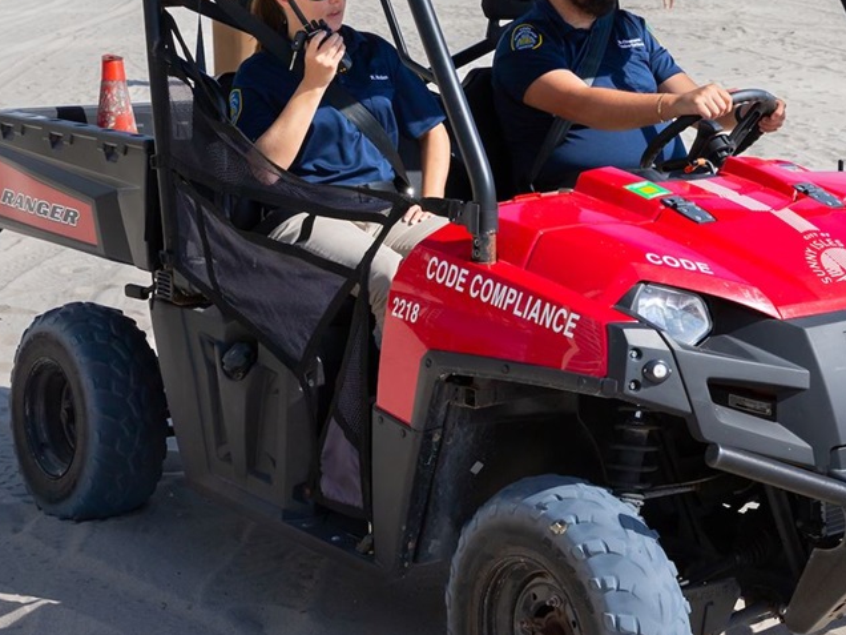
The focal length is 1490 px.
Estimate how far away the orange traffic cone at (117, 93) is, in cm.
506.6
